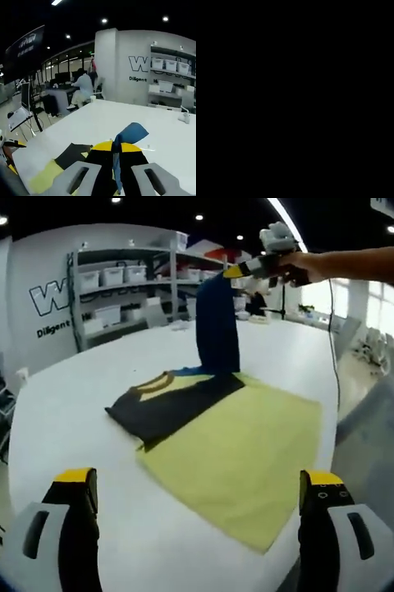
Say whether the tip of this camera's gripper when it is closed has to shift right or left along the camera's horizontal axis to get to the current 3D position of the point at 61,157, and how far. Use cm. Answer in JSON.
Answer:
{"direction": "left", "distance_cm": 23.3}

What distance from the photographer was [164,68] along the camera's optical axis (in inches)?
57.88

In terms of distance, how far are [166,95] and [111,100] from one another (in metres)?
1.581

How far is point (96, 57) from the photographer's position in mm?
2523

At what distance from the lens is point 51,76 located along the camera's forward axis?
510.8 cm

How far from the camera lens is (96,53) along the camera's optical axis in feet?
8.153

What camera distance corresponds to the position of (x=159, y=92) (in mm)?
1554

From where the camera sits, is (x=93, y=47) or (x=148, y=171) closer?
(x=148, y=171)

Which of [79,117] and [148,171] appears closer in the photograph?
[148,171]

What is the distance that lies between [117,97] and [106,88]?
466 mm

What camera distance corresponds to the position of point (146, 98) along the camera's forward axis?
1802mm

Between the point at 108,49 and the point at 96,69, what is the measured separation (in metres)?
0.742

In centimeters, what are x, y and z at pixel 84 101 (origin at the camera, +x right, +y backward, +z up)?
(-35.6, -222.6, -9.8)

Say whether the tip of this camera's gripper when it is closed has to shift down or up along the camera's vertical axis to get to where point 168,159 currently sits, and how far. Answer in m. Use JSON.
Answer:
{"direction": "down", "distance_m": 0.246}

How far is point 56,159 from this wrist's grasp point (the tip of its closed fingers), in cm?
39.7

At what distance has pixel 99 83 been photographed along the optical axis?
239.3cm

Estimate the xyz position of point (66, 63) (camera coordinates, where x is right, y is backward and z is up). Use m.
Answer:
(-1.781, -4.229, 1.849)

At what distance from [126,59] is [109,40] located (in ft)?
2.567

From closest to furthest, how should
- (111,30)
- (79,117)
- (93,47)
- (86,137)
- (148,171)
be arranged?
(148,171)
(86,137)
(79,117)
(111,30)
(93,47)

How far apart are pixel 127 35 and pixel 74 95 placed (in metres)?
2.385

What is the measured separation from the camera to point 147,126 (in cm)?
54.1

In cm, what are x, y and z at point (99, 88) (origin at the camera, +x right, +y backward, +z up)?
(2.4, -223.0, 24.7)

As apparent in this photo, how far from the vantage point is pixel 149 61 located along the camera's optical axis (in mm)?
1487

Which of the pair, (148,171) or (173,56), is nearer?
(148,171)

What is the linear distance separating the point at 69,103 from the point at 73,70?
239.6 cm

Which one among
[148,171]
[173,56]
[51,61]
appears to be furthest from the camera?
[51,61]

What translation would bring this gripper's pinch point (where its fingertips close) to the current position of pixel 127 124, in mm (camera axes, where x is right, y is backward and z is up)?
(176, -469, -137)
